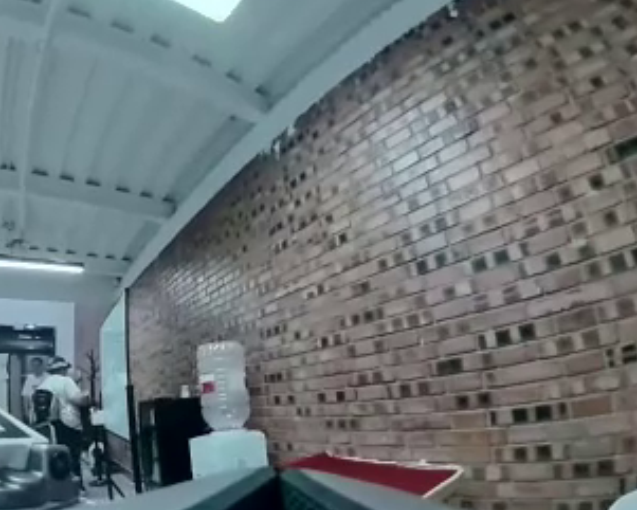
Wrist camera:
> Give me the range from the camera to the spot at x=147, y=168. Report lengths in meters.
Looks like 2.52 meters.
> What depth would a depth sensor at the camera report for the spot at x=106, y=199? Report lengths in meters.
The camera is 2.58 meters from the spot at x=106, y=199.
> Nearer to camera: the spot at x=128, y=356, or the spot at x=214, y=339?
The spot at x=128, y=356 is in front.
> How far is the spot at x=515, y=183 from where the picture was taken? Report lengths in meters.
Depth: 0.99 meters.
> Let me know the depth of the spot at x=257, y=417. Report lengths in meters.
I'd say 1.60 meters.
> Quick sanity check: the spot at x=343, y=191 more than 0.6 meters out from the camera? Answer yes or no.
Yes
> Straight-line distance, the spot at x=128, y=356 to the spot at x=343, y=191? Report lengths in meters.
That's roughly 1.42 meters.
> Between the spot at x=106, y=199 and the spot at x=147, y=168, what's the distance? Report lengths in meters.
0.51 meters or so.
